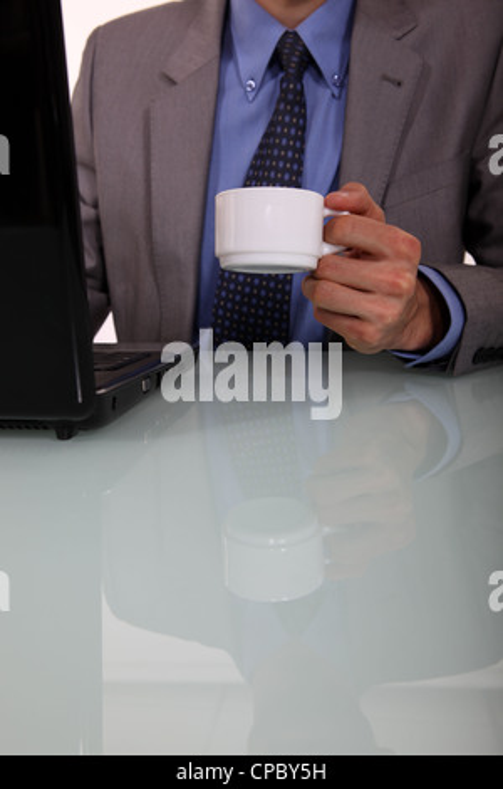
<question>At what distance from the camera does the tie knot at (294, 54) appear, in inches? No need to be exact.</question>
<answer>It's 40 inches away.</answer>
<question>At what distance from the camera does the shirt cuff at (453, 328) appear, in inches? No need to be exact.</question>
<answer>It's 32 inches away.</answer>
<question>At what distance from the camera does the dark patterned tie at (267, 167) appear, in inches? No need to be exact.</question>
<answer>It's 40 inches away.</answer>
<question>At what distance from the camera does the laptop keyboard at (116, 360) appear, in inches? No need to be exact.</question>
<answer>It's 29 inches away.</answer>
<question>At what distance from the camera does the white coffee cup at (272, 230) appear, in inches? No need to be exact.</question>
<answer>It's 27 inches away.</answer>
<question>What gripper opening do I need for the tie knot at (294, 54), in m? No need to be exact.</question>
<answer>I'd say 0.03 metres.</answer>
